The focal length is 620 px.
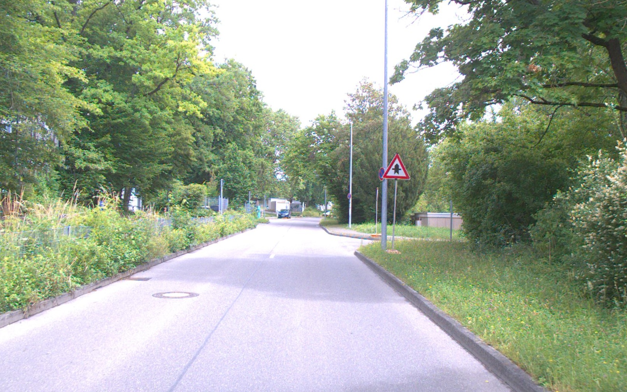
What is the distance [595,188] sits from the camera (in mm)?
8666

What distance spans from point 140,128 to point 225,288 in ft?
92.9

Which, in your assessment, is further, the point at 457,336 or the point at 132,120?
the point at 132,120

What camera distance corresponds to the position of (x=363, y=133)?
56496 mm

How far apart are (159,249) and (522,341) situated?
1193 cm

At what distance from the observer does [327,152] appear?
61178mm

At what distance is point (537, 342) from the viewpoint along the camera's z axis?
19.1 ft

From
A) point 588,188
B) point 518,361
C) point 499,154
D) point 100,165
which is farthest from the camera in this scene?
point 100,165

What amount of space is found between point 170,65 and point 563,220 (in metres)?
25.6

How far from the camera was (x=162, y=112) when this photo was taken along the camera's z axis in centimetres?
3927

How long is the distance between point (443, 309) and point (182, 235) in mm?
11878

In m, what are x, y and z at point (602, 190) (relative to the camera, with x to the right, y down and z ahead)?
(3.91, -0.07, 8.47)

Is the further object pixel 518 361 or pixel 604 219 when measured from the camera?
pixel 604 219

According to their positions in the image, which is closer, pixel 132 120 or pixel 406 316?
pixel 406 316

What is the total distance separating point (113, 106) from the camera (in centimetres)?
3365

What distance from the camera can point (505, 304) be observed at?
8534 mm

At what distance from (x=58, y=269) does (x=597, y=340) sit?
25.1 feet

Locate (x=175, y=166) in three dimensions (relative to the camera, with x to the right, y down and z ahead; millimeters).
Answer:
(-9511, -1970, 42964)

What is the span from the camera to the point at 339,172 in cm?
5988

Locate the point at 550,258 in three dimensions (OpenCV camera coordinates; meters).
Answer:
(4.87, 1.22, 12.81)

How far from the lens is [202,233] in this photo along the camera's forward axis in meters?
23.0

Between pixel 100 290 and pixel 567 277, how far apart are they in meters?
8.34

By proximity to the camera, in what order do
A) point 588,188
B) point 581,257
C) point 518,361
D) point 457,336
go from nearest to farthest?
point 518,361 < point 457,336 < point 588,188 < point 581,257
